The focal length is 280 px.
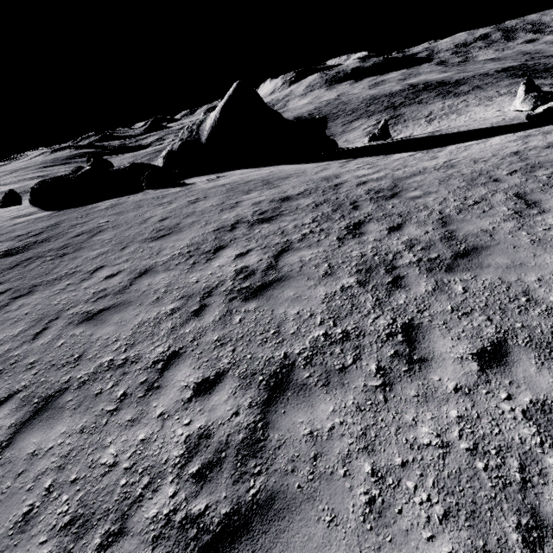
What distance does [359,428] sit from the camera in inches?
133

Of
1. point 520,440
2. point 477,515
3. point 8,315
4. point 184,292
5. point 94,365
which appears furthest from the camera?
point 8,315

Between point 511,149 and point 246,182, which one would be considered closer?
point 511,149

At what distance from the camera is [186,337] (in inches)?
213

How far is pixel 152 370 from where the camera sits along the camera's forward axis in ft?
16.1

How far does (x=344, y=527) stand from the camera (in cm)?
268

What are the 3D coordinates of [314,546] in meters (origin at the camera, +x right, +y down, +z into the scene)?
(0.36, 2.55, 2.61)

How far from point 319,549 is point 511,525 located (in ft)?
5.65

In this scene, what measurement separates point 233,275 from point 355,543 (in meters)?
5.35

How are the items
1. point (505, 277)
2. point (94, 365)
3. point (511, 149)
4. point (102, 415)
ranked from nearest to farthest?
point (102, 415)
point (505, 277)
point (94, 365)
point (511, 149)

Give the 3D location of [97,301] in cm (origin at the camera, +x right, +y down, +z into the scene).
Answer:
(-474, 65, 730)

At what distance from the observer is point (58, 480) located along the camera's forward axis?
3.66 metres

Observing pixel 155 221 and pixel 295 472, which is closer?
pixel 295 472

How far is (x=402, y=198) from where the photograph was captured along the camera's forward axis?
340 inches

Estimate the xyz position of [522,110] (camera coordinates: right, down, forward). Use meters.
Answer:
(15.77, -10.67, 17.73)

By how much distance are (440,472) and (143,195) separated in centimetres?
1836

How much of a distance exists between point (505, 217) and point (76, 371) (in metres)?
9.77

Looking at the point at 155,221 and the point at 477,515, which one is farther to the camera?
the point at 155,221

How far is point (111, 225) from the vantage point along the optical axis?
12586mm

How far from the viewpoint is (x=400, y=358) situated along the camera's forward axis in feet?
13.3

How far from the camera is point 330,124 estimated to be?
54562 mm

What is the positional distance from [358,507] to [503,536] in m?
1.21

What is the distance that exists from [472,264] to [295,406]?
4.34 metres
